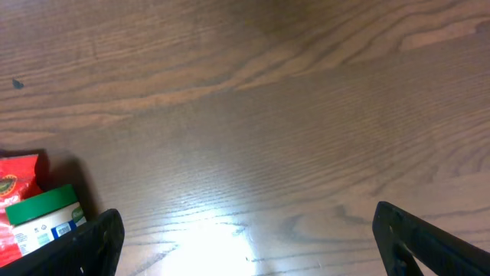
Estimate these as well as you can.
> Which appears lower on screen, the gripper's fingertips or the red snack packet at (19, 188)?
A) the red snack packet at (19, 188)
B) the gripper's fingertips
B
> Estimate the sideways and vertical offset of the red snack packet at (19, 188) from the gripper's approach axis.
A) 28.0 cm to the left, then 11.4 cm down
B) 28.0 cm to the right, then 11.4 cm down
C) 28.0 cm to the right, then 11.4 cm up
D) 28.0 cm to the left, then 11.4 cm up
A
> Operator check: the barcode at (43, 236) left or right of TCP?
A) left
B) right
A
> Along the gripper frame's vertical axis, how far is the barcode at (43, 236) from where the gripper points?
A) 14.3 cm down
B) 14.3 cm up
A
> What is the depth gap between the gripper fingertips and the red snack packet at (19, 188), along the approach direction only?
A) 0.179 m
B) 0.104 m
A
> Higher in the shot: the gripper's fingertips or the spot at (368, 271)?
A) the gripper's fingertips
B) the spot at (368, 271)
A
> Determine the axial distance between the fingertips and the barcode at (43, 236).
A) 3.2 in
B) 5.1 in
B
